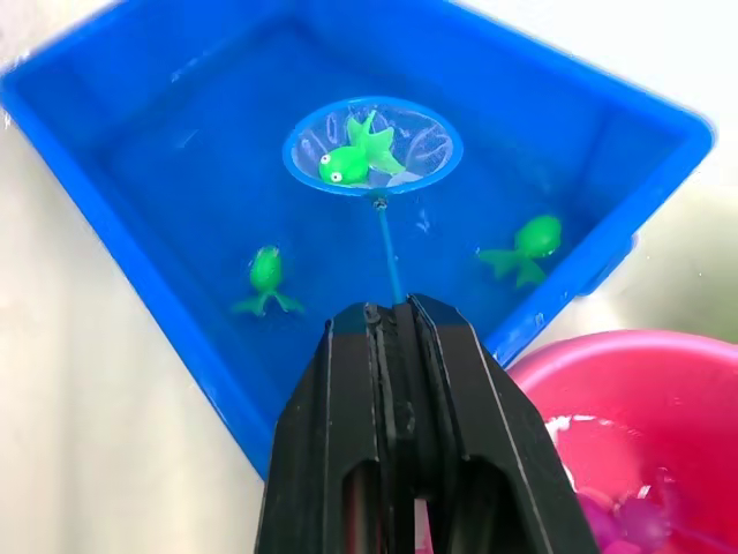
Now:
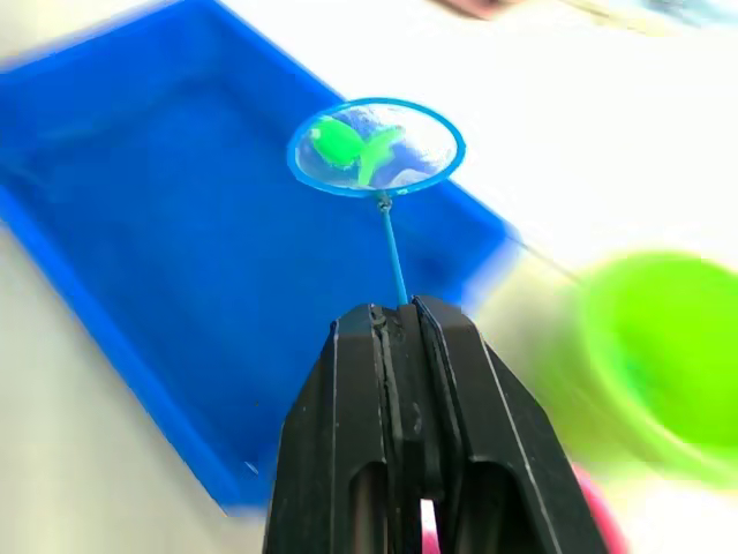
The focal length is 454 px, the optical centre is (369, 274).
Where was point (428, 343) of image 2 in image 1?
on the gripper
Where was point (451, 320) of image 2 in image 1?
on the gripper
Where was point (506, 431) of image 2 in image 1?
on the gripper
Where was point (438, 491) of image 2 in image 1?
on the gripper
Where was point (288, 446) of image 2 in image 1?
on the gripper
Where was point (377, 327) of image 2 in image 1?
on the gripper
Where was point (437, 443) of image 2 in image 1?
on the gripper
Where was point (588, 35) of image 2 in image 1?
out of view
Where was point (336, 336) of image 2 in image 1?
on the gripper
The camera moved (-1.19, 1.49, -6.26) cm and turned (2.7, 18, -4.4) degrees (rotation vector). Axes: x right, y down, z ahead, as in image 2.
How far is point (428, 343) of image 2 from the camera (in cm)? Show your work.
Match in image 1: it moves with the camera, so can't triangulate
Depth by eye ≈ 7.3 cm
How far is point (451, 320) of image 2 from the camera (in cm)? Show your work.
Match in image 1: it moves with the camera, so can't triangulate
Depth by eye ≈ 7.5 cm
